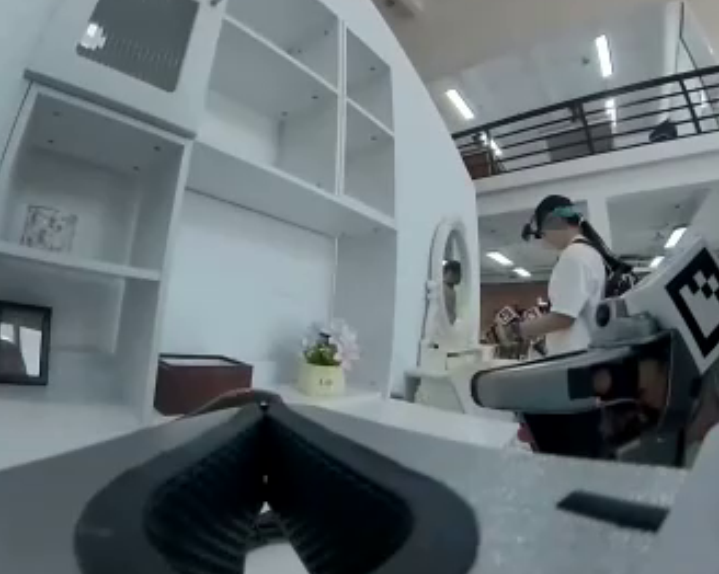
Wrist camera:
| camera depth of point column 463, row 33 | 4626 millimetres |
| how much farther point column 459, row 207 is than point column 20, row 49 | 2013 millimetres |
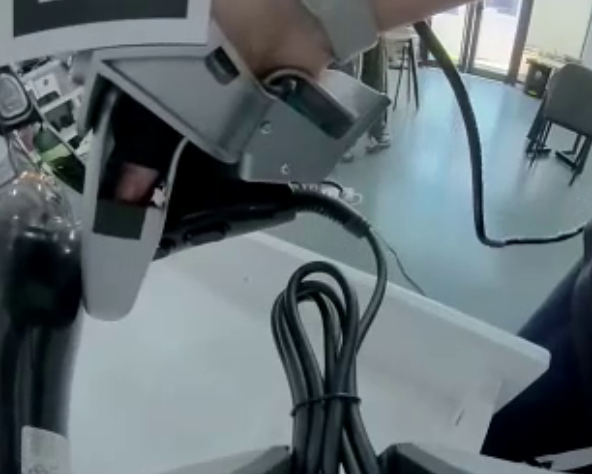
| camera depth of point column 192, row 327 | 348 millimetres |
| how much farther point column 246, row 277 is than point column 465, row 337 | 166 millimetres |
